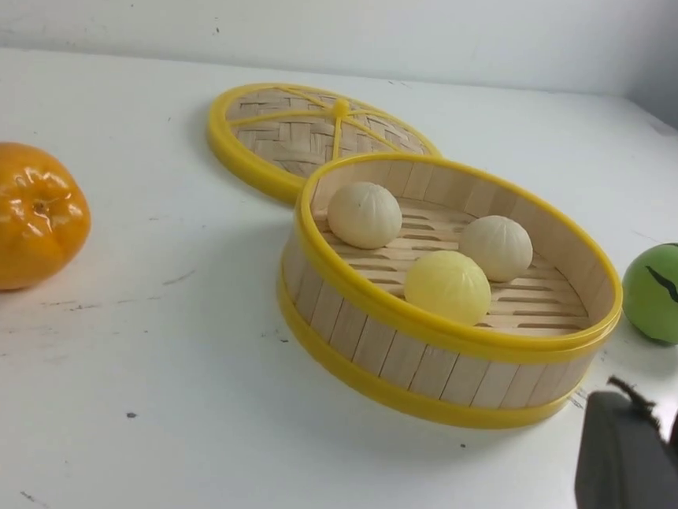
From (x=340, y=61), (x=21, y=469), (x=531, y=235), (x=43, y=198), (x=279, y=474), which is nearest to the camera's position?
(x=21, y=469)

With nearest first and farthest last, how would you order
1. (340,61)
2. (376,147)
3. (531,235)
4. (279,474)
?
1. (279,474)
2. (531,235)
3. (376,147)
4. (340,61)

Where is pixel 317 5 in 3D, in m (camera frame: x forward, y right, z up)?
(0.789, -0.023, 0.273)

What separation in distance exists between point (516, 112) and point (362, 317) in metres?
0.611

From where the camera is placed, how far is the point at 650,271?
51.7 centimetres

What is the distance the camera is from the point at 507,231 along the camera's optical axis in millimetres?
488

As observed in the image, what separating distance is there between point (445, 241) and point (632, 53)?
0.710 metres

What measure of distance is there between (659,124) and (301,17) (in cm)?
59.8

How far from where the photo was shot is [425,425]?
1.329ft

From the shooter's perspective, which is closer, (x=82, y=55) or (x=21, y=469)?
(x=21, y=469)

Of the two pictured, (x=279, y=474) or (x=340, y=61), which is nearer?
(x=279, y=474)

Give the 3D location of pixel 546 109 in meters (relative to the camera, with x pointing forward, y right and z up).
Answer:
(0.970, 0.286, 0.200)

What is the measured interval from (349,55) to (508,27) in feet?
0.759

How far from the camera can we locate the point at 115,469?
1.088ft

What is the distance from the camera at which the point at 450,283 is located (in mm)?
423

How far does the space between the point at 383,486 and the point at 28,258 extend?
0.218 metres

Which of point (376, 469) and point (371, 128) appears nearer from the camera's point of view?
point (376, 469)

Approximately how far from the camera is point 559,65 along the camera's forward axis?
1.011 meters

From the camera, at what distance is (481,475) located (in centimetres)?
38.3

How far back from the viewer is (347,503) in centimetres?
34.7

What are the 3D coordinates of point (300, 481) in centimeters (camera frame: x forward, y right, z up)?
(35.1, -1.9, -11.2)

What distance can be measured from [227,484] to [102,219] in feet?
0.738

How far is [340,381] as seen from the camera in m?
0.416
